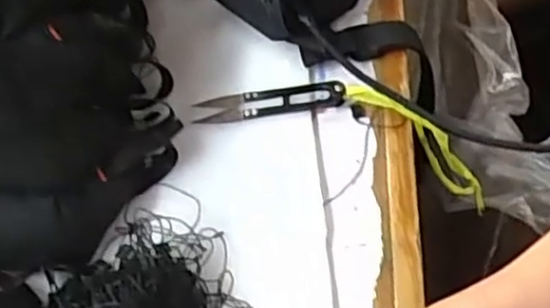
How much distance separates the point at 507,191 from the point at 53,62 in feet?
1.26

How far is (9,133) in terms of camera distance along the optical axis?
412 mm

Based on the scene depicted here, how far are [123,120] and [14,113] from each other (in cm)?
9.5

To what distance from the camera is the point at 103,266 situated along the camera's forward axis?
44.7cm

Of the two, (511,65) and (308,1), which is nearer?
(308,1)

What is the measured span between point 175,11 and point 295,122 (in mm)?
137

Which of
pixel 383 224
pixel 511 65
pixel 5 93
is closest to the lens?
pixel 5 93

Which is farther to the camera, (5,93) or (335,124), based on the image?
(335,124)

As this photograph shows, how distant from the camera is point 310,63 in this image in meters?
0.50

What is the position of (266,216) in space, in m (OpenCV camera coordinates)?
(-0.005, 0.039, 0.449)

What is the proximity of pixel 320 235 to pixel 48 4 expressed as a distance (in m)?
0.21

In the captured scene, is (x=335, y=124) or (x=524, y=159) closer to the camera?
(x=335, y=124)

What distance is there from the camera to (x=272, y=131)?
48.2cm

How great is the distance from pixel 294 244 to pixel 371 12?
0.19 metres

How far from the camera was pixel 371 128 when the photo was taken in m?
0.47

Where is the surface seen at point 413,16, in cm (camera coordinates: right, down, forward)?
(24.9, -24.7, 129.5)

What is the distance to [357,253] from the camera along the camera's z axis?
430 mm

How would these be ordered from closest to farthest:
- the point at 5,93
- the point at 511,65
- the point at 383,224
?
the point at 5,93
the point at 383,224
the point at 511,65

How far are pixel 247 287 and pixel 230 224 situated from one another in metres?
0.04

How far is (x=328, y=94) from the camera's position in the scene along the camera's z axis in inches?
19.09

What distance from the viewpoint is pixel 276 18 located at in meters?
0.49

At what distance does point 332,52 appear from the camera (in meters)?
0.49

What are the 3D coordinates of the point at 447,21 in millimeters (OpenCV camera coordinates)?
(186, -143, 773)
